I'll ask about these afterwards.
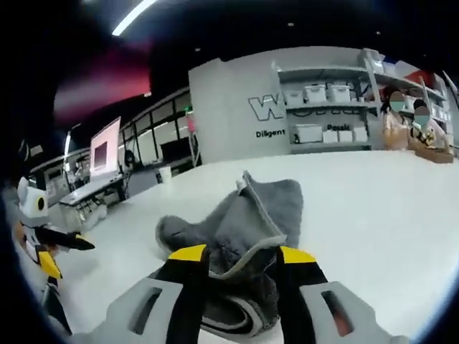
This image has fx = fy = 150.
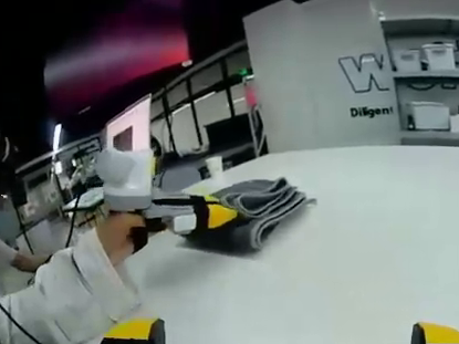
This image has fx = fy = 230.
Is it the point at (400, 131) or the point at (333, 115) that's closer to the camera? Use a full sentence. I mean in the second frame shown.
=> Comparing the point at (400, 131) with the point at (333, 115), the nearer to the camera is the point at (400, 131).
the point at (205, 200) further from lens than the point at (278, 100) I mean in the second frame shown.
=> no
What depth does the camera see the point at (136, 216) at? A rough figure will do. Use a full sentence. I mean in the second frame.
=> The z-distance from the camera to the point at (136, 216) is 1 ft.
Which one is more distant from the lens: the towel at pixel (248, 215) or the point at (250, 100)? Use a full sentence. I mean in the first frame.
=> Seen from the camera, of the towel at pixel (248, 215) and the point at (250, 100) the further one is the point at (250, 100).
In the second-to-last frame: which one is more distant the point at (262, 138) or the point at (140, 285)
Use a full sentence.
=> Ranking the point at (262, 138) and the point at (140, 285) by depth, the farther comes out as the point at (262, 138).
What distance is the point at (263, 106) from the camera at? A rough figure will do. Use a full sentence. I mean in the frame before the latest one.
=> Measured from the camera, the point at (263, 106) is 8 ft away.
